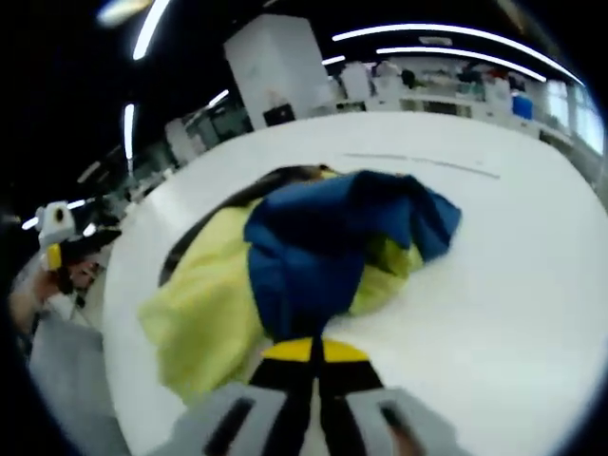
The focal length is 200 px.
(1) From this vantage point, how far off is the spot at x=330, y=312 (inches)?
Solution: 4.8
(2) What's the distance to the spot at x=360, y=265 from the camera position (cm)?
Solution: 12.5
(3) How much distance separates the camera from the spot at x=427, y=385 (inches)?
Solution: 3.2
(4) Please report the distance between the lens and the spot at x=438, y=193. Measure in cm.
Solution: 19.8
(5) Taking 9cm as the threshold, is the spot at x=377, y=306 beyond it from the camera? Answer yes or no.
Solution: Yes
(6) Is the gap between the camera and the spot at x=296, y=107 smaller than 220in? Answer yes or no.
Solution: Yes
